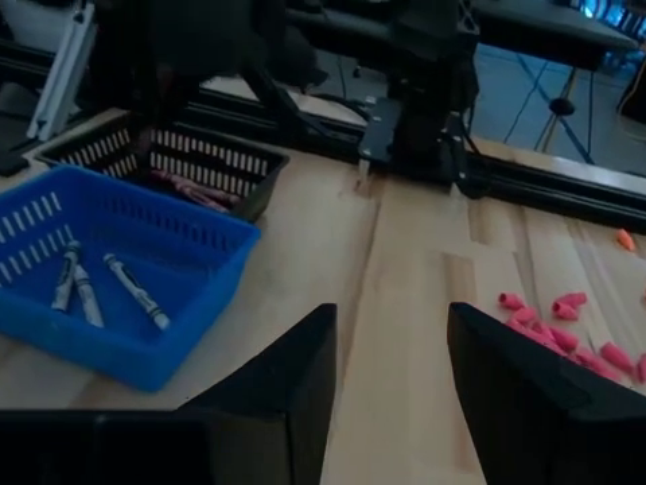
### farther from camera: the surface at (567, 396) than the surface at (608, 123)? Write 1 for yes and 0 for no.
0

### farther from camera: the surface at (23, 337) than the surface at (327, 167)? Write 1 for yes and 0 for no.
0

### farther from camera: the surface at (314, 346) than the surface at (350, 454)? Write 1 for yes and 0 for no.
0

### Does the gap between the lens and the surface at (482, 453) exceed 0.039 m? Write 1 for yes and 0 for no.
1

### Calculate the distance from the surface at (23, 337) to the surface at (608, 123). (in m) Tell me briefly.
Estimated: 4.480 m.

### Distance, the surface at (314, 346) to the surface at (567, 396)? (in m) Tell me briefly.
Around 0.041 m.

